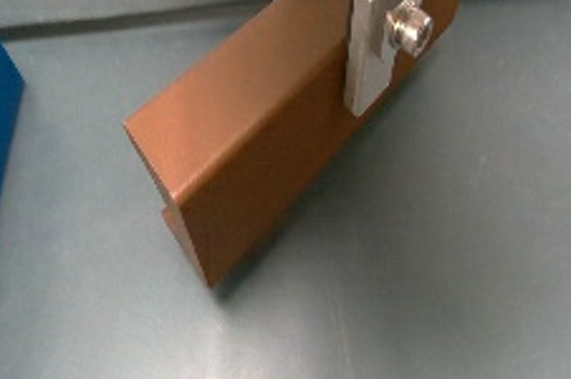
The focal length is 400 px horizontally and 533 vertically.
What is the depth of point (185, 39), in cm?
22.0
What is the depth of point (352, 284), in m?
0.155
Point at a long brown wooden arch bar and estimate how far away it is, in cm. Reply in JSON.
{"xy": [228, 145], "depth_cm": 12.0}
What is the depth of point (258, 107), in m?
0.127
